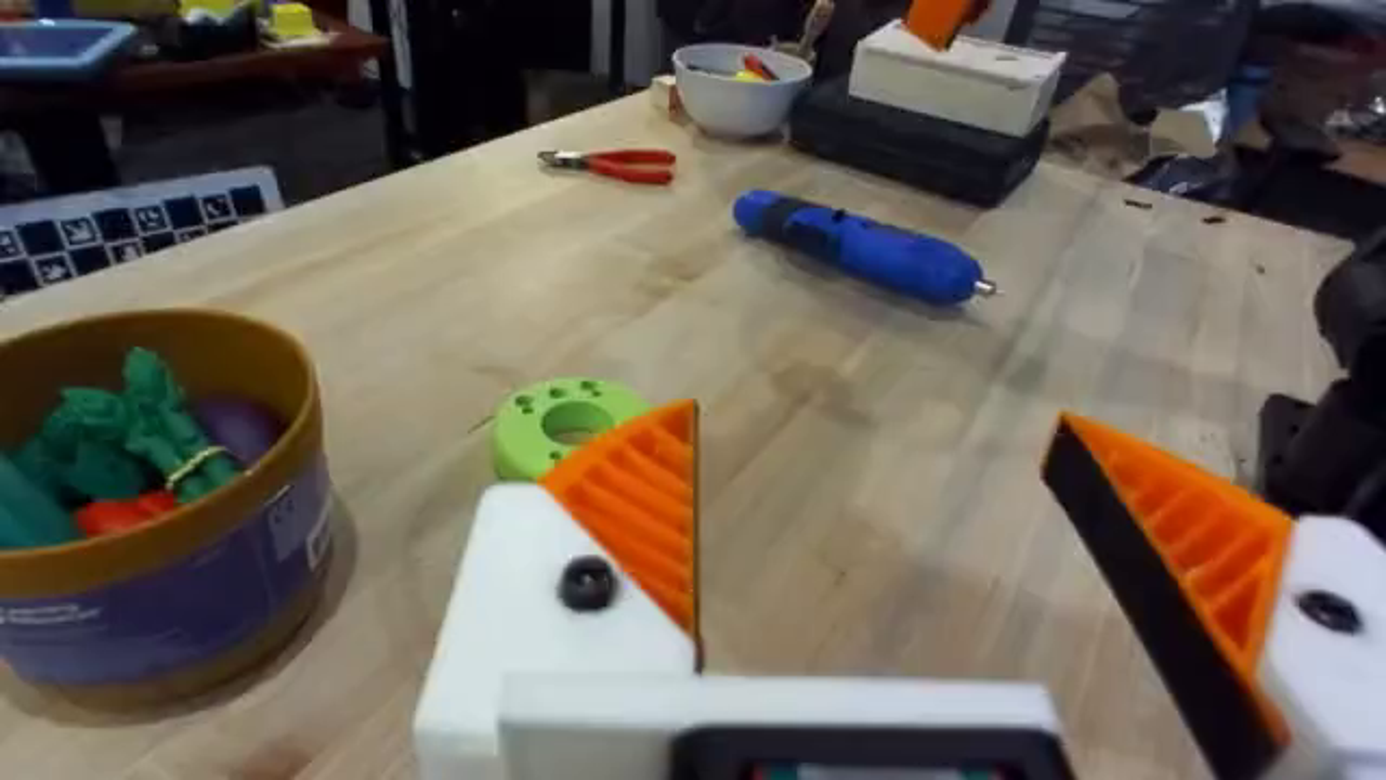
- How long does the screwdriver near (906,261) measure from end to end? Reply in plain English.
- Estimated 9in.
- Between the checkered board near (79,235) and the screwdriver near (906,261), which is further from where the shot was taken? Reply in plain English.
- The checkered board sits farther back.
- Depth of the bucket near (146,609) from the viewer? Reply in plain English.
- Roughly 10in.
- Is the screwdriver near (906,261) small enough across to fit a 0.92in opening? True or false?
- false
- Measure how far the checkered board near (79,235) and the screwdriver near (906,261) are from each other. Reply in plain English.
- ~54in
